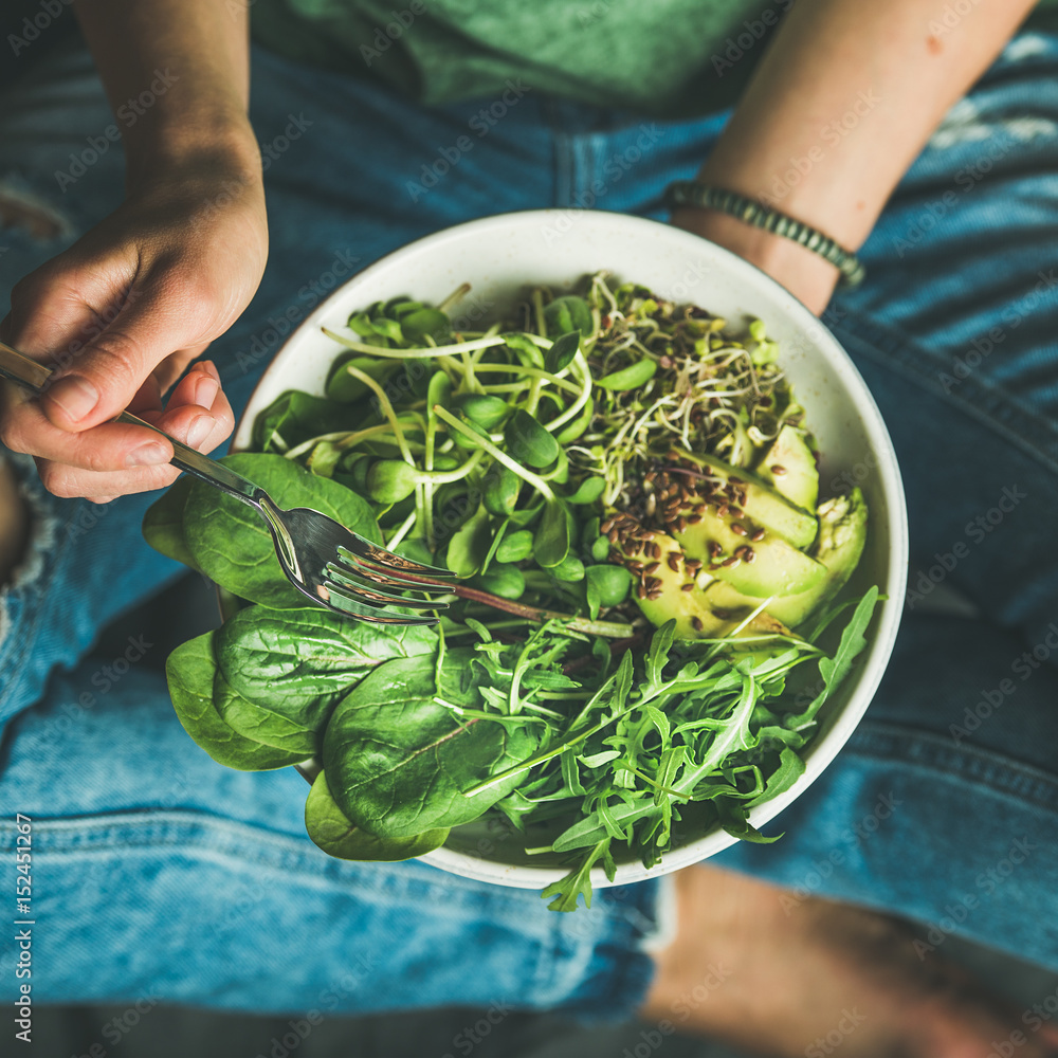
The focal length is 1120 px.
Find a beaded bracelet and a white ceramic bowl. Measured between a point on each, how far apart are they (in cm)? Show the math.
Beaded bracelet: pixel (766, 222), depth ≈ 36.6 cm
White ceramic bowl: pixel (673, 278), depth ≈ 33.8 cm
Difference in the image plane ≈ 4.2 cm
Depth difference = 36.6 - 33.8 = 2.8 cm
Distance = √(difference in the image plane² + depth difference²) = √(4.2² + 2.8²) = 5.0 cm
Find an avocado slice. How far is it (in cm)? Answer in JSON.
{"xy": [692, 599], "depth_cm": 31.5}
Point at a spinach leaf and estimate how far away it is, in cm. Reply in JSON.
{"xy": [308, 657], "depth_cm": 30.5}
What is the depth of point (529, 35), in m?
0.403
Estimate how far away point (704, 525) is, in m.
0.318
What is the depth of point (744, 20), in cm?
41.1
